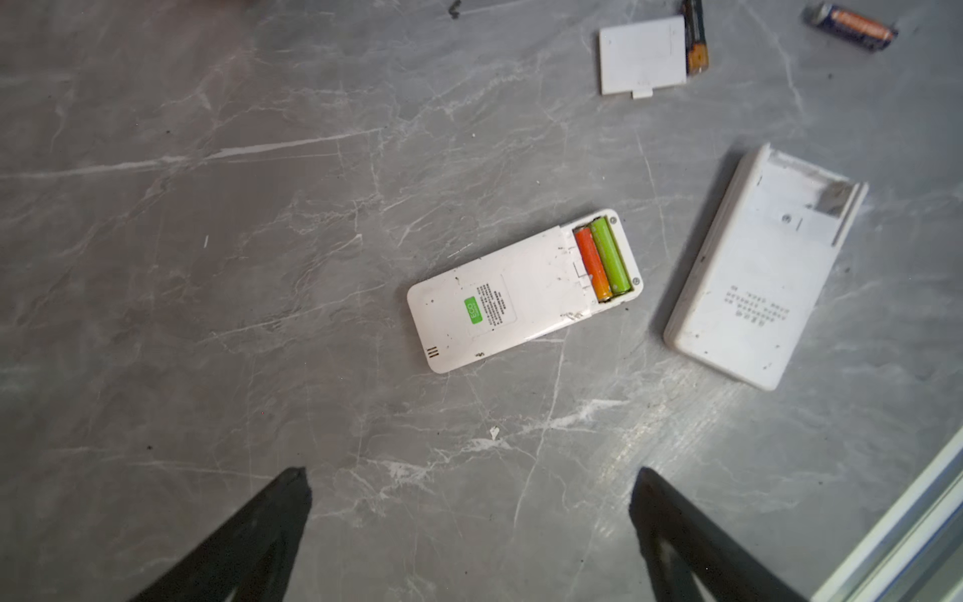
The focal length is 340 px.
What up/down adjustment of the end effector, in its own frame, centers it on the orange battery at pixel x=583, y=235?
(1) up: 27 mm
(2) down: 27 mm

(1)

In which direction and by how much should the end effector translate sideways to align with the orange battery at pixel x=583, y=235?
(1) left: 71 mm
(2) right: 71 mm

(2)

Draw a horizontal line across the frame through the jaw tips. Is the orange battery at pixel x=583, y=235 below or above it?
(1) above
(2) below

(1)

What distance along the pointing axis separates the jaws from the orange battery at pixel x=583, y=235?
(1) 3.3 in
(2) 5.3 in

(2)

